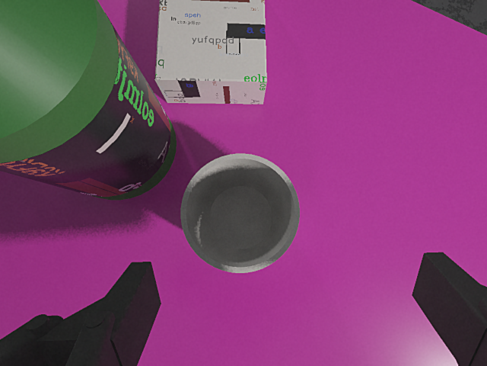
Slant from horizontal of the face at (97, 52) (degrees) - 90 deg
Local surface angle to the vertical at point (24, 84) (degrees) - 37 deg
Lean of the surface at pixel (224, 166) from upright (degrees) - 3 deg
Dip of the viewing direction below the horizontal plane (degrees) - 79 deg
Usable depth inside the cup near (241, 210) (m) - 0.039 meters
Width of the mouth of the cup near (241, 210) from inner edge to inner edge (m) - 0.050 meters
